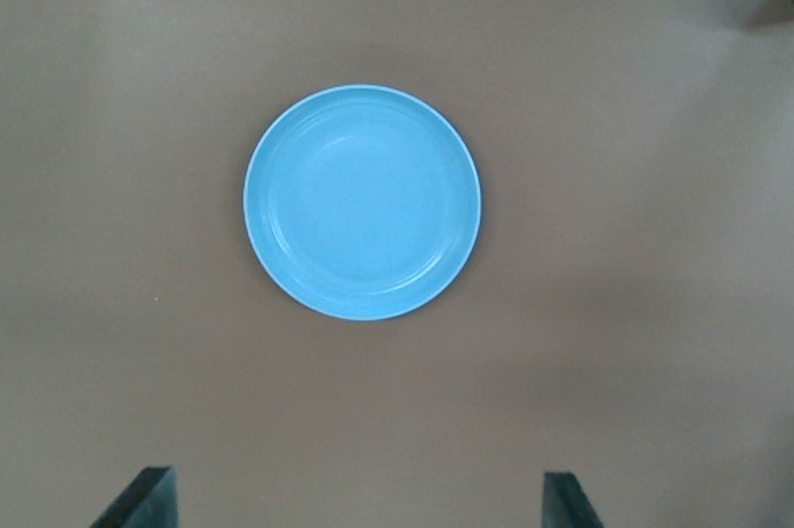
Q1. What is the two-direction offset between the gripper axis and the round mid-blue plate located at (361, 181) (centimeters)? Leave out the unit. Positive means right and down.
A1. [-2.4, -8.4]

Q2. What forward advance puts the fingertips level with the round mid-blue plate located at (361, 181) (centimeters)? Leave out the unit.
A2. 38.6

